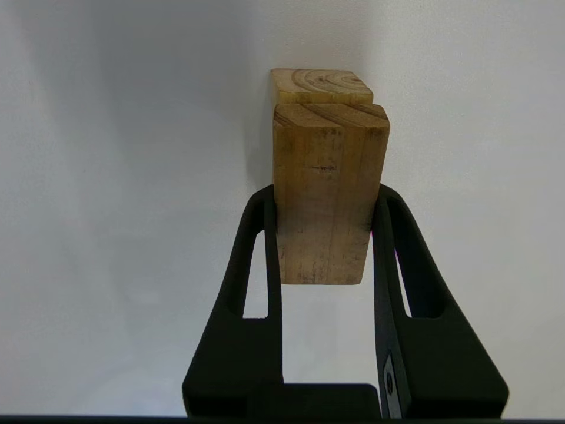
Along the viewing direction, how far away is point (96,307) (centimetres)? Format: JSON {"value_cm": 24}
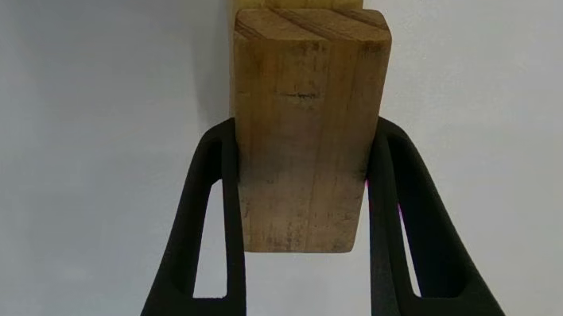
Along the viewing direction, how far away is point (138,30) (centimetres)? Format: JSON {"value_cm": 20}
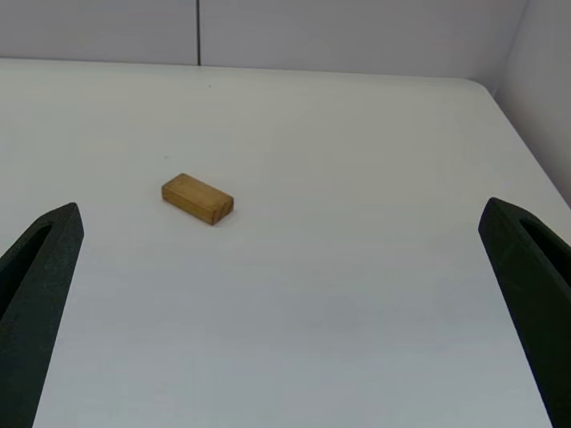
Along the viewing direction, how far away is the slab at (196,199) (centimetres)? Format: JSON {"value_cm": 43}
